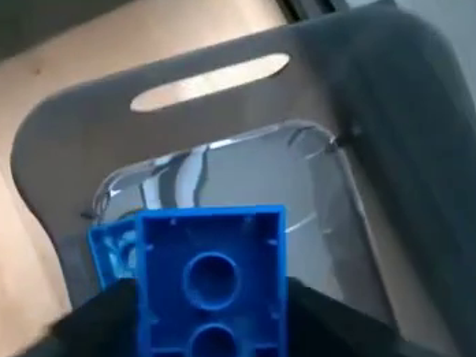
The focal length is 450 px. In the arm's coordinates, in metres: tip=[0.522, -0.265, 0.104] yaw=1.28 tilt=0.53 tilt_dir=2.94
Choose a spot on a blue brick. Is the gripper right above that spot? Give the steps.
Blue brick: pixel (209, 328)
Where the gripper would land: (215, 293)
Error right in the picture ~ -0.002 m
Error up in the picture ~ -0.007 m
Picture right, in the arm's axes = (cos(yaw), sin(yaw)) = (cos(1.28), sin(1.28)) = (0.287, 0.958)
Picture up, in the arm's axes = (-sin(yaw), cos(yaw)) = (-0.958, 0.287)
Move = error right * picture right + error up * picture up = -0.002 * (0.287, 0.958) + (-0.007) * (-0.958, 0.287) = (0.006, -0.004) m
Goal = tip + move = (0.522, -0.265) + (0.006, -0.004) = (0.528, -0.269) m
Distance to move = sqrt(0.006**2 + (-0.004)**2) = 0.007 m
Lined up (within 0.02 m)? 0.007 < 0.02, so yes
